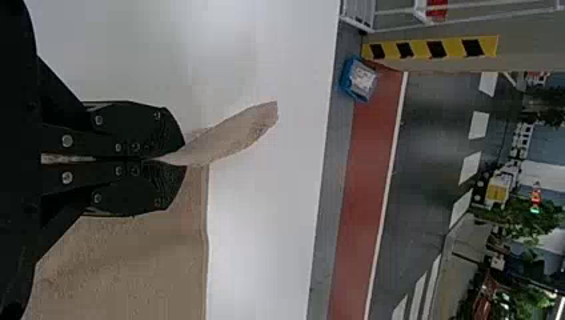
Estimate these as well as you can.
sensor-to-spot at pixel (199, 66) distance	30 cm
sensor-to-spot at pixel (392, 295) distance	395 cm
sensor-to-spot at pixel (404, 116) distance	301 cm
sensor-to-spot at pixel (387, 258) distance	352 cm
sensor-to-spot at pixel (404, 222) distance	371 cm
